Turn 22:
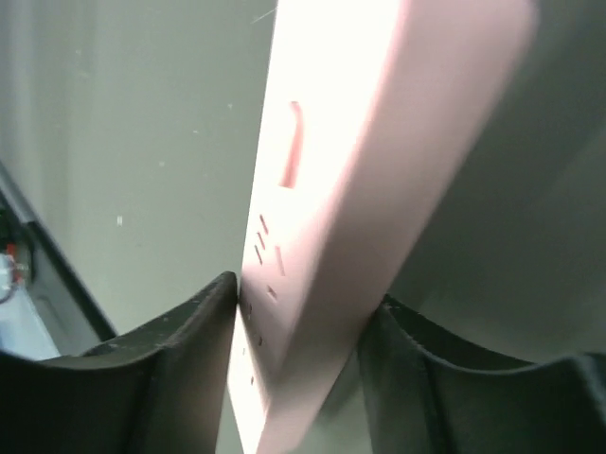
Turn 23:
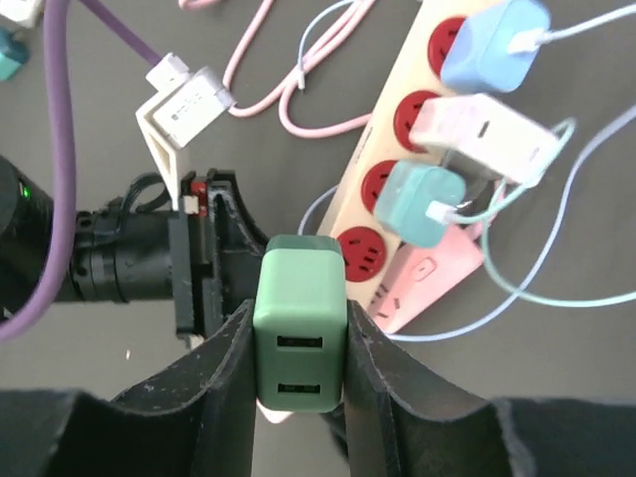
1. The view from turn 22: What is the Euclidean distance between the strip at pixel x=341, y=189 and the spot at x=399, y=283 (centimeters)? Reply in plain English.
Straight-line distance, the strip at pixel x=341, y=189 to the spot at x=399, y=283: 8.4 cm.
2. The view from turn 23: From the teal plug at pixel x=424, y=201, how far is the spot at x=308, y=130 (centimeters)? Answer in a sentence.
Between the teal plug at pixel x=424, y=201 and the spot at x=308, y=130, the distance is 17.5 cm.
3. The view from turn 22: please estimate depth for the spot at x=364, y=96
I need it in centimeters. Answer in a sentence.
The z-distance from the camera to the spot at x=364, y=96 is 6.3 cm.
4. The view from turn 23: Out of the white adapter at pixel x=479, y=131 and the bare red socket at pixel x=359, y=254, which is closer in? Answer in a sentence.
Of the white adapter at pixel x=479, y=131 and the bare red socket at pixel x=359, y=254, nearest the camera position is the white adapter.
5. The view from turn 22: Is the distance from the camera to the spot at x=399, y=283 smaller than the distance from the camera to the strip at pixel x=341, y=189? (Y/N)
N
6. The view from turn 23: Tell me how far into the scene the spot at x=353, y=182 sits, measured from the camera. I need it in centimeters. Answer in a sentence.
Seen from the camera, the spot at x=353, y=182 lies at a depth of 27.1 cm.
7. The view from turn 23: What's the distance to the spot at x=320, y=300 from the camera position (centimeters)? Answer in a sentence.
In camera coordinates, the spot at x=320, y=300 has a depth of 11.9 cm.
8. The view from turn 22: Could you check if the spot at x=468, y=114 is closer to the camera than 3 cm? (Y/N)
N
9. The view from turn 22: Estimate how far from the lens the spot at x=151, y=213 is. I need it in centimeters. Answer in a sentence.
The range from the camera to the spot at x=151, y=213 is 27.0 cm.
